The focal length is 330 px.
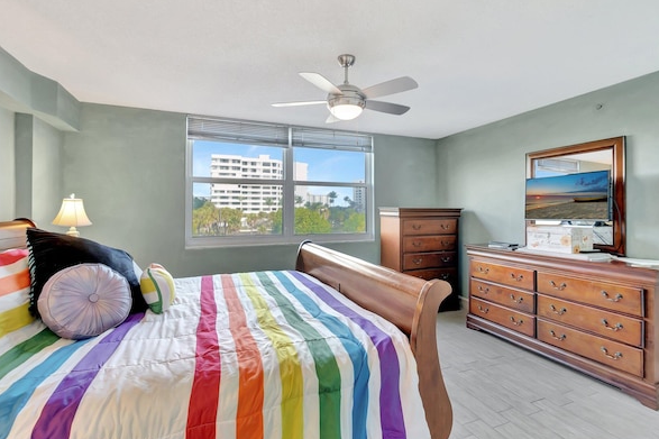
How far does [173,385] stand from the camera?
1.10 m

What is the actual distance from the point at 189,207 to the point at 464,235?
3.52m

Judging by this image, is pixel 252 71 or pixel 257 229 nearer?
pixel 252 71

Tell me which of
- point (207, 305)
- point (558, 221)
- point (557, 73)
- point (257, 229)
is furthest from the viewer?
point (257, 229)

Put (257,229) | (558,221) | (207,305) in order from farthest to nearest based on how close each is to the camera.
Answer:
(257,229)
(558,221)
(207,305)

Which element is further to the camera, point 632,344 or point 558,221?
point 558,221

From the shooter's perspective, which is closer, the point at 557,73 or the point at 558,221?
the point at 557,73

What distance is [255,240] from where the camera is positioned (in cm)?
403

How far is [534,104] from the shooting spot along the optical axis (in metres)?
3.24

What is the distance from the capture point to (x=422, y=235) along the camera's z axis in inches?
161

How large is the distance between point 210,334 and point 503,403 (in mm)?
1914

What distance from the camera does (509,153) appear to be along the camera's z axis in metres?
3.70

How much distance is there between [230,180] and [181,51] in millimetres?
1845

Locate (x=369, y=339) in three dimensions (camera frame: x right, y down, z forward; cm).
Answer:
(17, 50, 137)

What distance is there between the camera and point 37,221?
2.97 meters

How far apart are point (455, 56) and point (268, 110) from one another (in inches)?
78.9

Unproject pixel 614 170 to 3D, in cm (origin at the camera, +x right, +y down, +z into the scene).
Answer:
(247, -43, 273)

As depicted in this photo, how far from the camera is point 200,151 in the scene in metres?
3.86

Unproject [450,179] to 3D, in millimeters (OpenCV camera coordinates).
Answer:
(1753, -585, 4622)

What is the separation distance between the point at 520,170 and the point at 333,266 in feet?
8.60

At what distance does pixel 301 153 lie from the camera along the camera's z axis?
13.9ft

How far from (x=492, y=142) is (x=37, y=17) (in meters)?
4.21

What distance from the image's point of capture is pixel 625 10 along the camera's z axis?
66.6 inches
